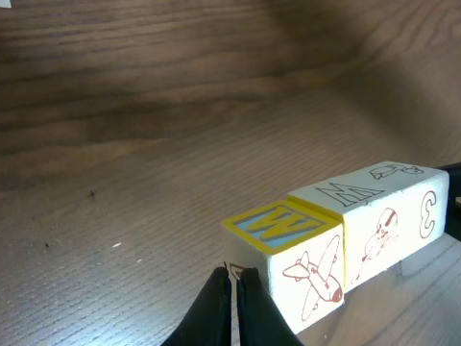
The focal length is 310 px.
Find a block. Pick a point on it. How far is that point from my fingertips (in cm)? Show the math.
Where the fingertips would meet: pixel (232, 284), depth ≈ 9.5 cm
Block: pixel (385, 200), depth ≈ 10.6 cm
Ahead = object depth − fingertip depth = 10.6 − 9.5 = 1.1 cm
Right of the fingertips ≈ 5.2 cm
Down from the fingertips ≈ -2.5 cm
Total distance = √(ahead² + right² + down²) = √(1.1² + 5.2² + (-2.5)²) = 5.9 cm
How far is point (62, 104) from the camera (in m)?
0.193
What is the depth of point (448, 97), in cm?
42.3
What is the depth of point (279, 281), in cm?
8.6
